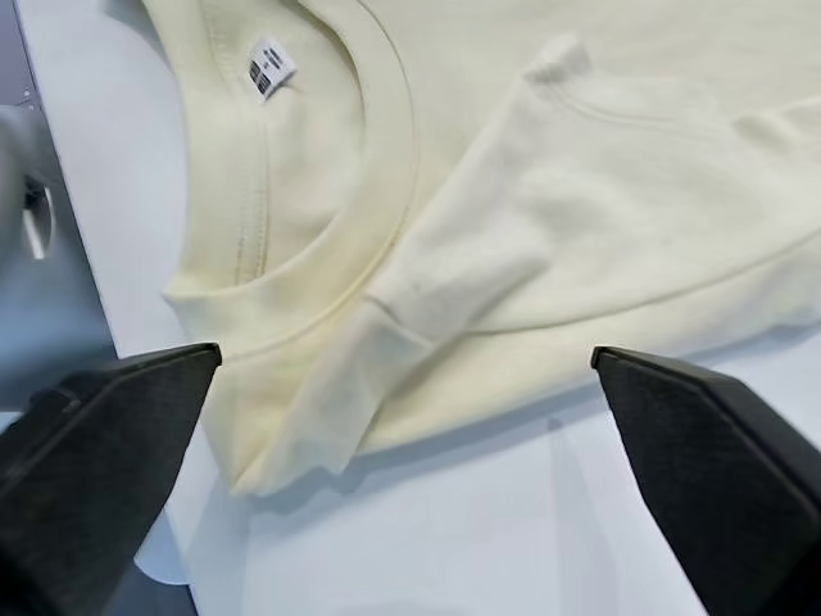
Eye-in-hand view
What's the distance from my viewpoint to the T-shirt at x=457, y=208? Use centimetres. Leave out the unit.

11.3

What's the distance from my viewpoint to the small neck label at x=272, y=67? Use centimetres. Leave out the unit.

13.8

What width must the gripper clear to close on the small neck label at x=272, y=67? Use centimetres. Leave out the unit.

1.6

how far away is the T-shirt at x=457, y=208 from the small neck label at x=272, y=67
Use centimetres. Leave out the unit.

8.8

